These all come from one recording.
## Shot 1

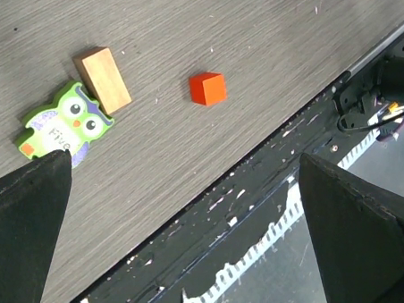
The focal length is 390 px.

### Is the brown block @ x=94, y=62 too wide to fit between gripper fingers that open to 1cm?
Yes

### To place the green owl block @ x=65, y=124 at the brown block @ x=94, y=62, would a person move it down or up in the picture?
Up

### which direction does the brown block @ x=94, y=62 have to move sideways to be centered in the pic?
Right

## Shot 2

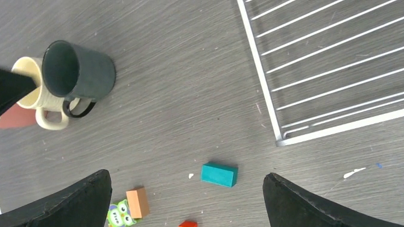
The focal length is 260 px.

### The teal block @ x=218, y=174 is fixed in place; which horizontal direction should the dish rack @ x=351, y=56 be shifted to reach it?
Left

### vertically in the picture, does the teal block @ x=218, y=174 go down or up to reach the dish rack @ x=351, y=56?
Up

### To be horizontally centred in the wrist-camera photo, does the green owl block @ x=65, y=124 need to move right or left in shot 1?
Right

